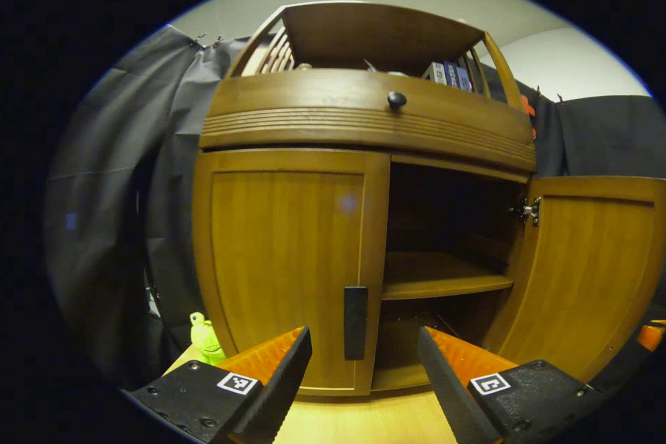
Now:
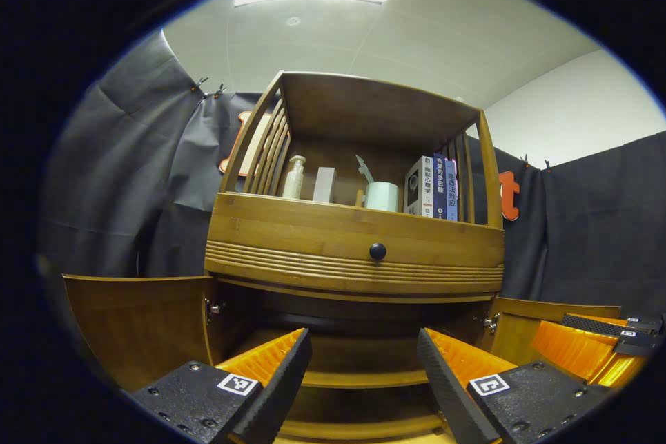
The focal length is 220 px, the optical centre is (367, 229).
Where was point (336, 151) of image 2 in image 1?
[343, 66]
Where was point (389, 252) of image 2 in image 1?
[410, 103]
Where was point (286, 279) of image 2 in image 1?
[292, 136]
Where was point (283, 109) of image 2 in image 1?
[286, 36]
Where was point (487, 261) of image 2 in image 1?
[517, 136]
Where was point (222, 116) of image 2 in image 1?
[222, 58]
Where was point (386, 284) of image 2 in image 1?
[410, 137]
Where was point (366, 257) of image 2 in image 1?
[384, 109]
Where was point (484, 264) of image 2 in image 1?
[515, 138]
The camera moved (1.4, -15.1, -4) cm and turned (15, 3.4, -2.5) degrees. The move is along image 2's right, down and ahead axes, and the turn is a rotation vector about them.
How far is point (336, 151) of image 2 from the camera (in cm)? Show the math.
Same point in image 1: (343, 66)
Lens distortion: too large to triangulate
Depth: about 75.6 cm
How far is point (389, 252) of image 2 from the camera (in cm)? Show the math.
Same point in image 1: (410, 103)
Lens distortion: too large to triangulate
Depth: about 33.3 cm
